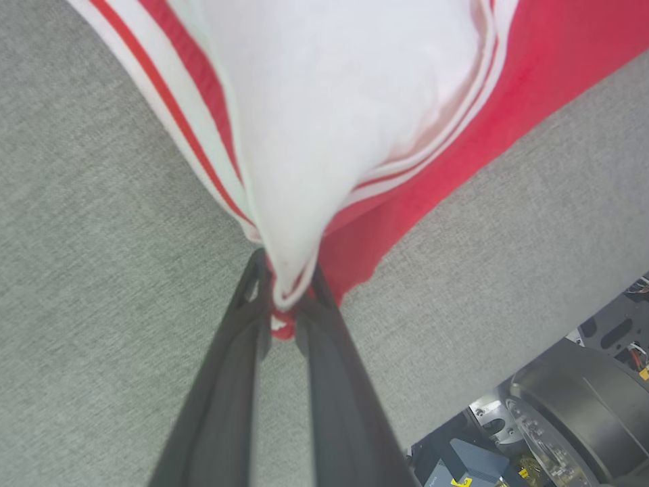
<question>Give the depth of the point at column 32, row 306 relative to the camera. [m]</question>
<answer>0.120 m</answer>
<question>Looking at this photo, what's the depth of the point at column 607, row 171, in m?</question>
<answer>0.167 m</answer>
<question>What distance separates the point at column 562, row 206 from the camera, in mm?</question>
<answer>165 mm</answer>
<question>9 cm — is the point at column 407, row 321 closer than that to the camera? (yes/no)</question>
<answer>no</answer>
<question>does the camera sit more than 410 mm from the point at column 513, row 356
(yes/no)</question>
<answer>no</answer>
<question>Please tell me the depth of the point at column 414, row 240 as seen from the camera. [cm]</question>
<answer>15.1 cm</answer>
